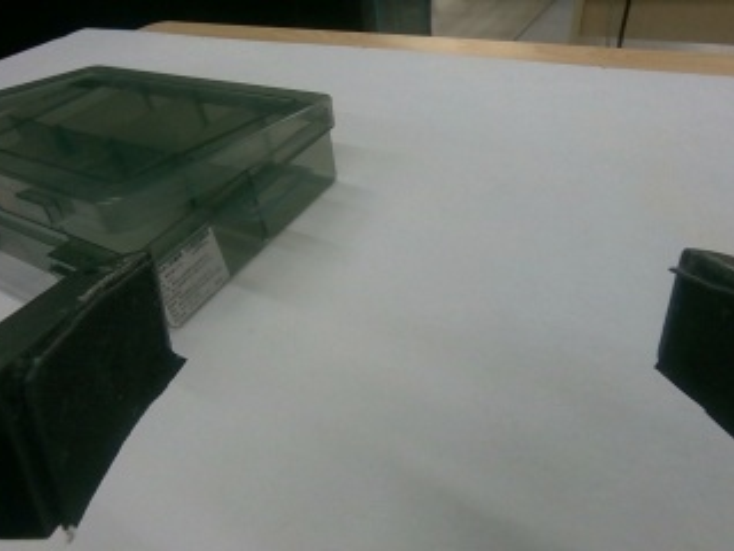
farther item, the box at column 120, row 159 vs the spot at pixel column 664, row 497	box at column 120, row 159
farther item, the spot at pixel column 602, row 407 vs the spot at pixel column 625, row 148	spot at pixel column 625, row 148
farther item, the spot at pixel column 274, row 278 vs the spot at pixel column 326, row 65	spot at pixel column 326, row 65
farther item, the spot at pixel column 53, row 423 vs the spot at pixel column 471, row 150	spot at pixel column 471, row 150
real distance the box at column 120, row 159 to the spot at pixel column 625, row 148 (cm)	26.8
